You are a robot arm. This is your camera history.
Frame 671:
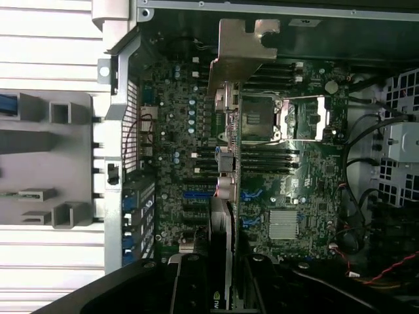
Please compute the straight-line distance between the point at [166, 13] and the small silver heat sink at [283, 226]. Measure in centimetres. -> My estimate is 32.2 cm.
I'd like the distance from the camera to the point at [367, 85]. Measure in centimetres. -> The depth is 39.2 cm.
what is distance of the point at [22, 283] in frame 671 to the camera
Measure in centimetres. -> Roughly 41.2 cm.
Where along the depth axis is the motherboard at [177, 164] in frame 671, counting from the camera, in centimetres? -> 38.5 cm.
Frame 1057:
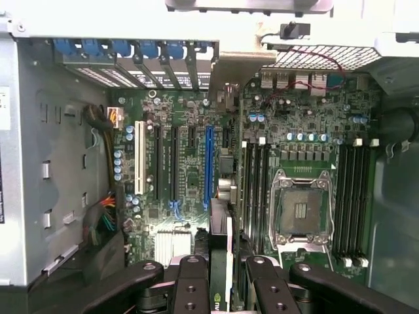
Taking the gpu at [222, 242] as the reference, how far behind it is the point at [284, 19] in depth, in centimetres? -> It's 3.2 cm deeper.
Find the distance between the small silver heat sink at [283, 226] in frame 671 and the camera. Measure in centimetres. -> About 39.2 cm from the camera.
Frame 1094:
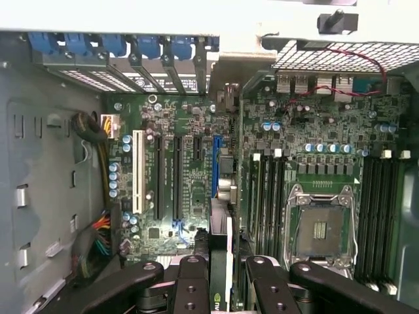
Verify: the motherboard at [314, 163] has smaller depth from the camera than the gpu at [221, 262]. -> no
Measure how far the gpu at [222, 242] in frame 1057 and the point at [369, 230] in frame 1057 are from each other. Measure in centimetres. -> My estimate is 28.2 cm.
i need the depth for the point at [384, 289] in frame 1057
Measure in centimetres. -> Roughly 29.7 cm from the viewpoint.
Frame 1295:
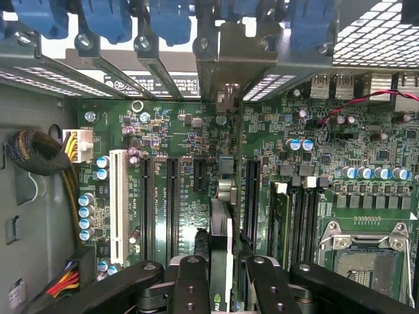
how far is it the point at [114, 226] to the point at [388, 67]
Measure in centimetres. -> Roughly 21.4 cm.
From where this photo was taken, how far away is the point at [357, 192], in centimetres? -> 20.4 cm or so.
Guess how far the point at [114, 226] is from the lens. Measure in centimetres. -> That's 19.3 cm.
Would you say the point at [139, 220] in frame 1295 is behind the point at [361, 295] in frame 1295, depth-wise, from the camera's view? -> yes
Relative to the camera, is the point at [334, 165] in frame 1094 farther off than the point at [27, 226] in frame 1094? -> yes
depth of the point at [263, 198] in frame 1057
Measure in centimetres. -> Its depth is about 31.5 cm.
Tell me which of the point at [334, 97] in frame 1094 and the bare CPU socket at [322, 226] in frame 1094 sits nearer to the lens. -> The point at [334, 97] in frame 1094, it seems.
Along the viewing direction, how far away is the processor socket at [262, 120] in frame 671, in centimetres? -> Roughly 38.1 cm from the viewpoint.
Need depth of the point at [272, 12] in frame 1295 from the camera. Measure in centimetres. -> 8.0 cm from the camera.
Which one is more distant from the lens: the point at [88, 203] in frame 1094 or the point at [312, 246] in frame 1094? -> The point at [312, 246] in frame 1094 is the more distant one.
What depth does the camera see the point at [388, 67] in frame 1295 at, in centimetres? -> Depth: 15.8 cm.
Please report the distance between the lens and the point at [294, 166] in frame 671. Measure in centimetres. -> 38.5 cm.
